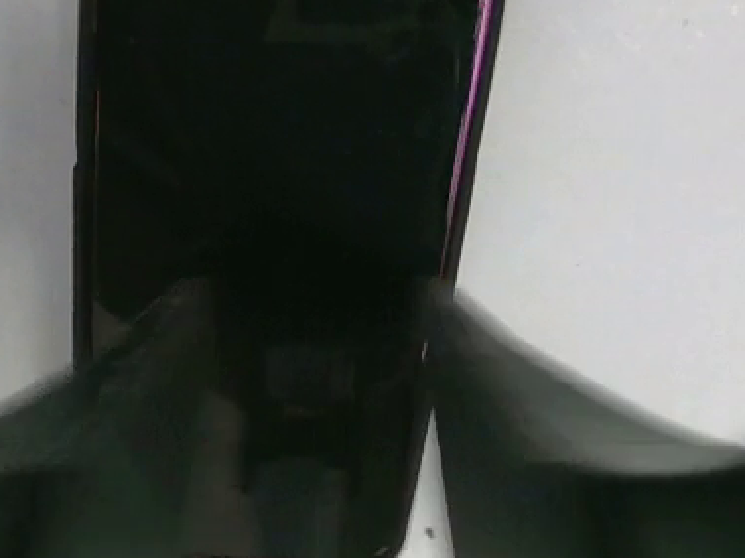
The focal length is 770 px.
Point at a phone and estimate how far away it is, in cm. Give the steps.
Location: (290, 8)
Edges: (75, 195), (462, 232)
Size in pixels = sqrt((462 - 75)^2 + (232 - 195)^2) = 389 px
Actual size: about 7.2 cm
Distance = focal length * actual size / size in pixels = 770 * 7.2 / 389 = 14.3 cm
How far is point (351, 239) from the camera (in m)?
0.144
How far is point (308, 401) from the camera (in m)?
0.153
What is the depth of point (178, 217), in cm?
14.3
